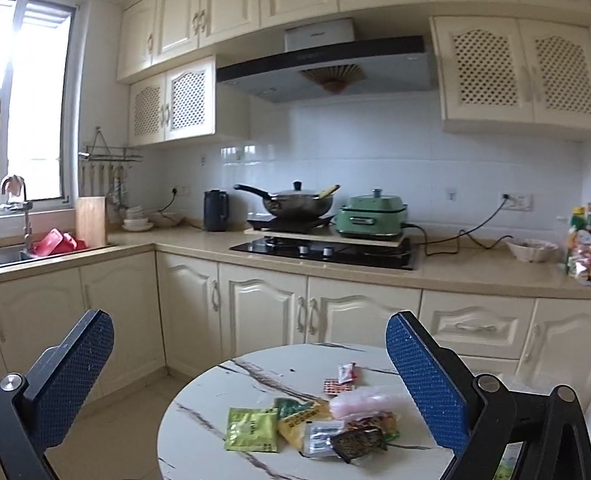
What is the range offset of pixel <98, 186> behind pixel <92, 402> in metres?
0.53 m

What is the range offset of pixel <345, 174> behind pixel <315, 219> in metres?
0.23 m

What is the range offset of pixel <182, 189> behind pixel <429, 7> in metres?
1.15 m

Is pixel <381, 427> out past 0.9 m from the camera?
no

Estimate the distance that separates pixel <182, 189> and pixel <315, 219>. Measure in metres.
1.12 m

